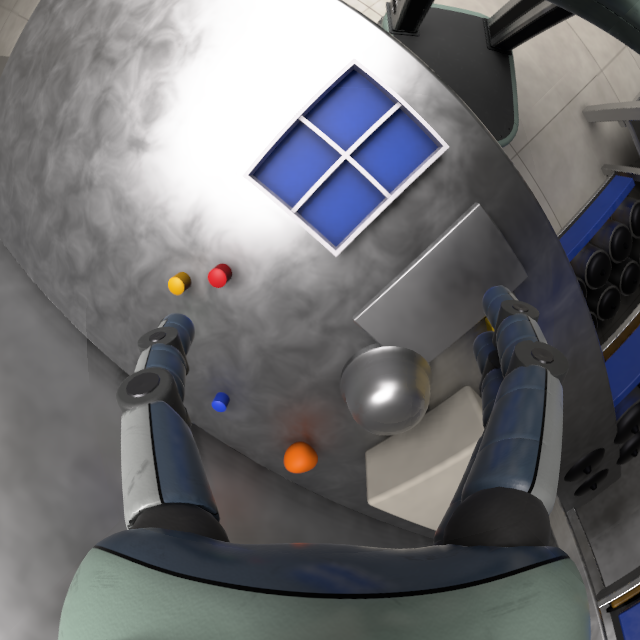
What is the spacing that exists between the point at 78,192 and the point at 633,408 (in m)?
1.343

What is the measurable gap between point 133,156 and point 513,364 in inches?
17.55

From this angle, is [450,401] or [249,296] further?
[450,401]

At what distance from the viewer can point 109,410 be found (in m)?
0.424

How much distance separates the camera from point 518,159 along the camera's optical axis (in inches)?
38.49

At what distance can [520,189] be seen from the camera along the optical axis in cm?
29.2

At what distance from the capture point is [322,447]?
0.519 meters

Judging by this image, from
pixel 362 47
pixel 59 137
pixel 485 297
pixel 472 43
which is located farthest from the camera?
pixel 472 43

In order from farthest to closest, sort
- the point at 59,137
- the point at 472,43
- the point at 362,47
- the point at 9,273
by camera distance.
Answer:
the point at 472,43, the point at 9,273, the point at 59,137, the point at 362,47

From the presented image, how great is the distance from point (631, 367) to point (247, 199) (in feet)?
3.206

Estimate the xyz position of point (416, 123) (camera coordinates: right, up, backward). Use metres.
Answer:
(0.106, 0.215, -0.264)

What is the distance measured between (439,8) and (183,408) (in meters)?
1.255

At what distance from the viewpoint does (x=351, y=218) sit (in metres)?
0.325

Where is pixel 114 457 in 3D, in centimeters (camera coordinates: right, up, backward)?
(-34.2, -22.9, -37.5)

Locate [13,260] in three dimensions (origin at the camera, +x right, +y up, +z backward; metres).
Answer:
(-0.673, 0.131, -0.394)

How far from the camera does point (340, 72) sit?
0.232 m

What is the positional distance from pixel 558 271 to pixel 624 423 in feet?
2.113

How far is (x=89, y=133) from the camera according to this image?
11.02 inches

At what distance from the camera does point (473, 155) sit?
0.925 ft

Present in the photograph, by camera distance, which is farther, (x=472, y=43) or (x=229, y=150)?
(x=472, y=43)

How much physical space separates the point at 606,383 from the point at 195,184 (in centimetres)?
84.1

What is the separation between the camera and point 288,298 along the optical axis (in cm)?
38.5

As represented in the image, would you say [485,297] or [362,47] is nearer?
[485,297]
